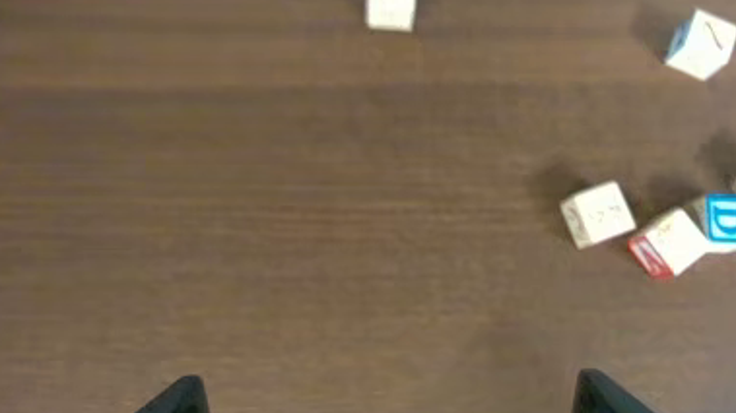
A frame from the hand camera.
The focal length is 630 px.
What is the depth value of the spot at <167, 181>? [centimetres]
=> 40.9 cm.
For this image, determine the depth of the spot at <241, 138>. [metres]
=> It's 0.416 m away.
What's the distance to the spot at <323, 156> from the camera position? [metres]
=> Around 0.414 m.
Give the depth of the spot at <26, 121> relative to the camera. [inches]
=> I'd say 16.4 in.
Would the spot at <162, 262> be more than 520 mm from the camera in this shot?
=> no
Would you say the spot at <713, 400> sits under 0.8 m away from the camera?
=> yes
